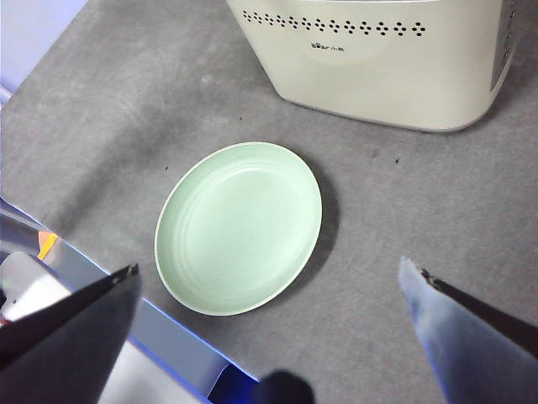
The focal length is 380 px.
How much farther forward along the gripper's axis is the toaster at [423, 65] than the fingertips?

roughly 20.4 centimetres

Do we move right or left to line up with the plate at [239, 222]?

left

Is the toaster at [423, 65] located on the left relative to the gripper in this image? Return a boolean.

false

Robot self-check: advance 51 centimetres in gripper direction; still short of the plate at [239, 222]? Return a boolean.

false

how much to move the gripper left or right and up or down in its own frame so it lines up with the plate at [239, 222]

left 4.0 centimetres, then down 10.7 centimetres

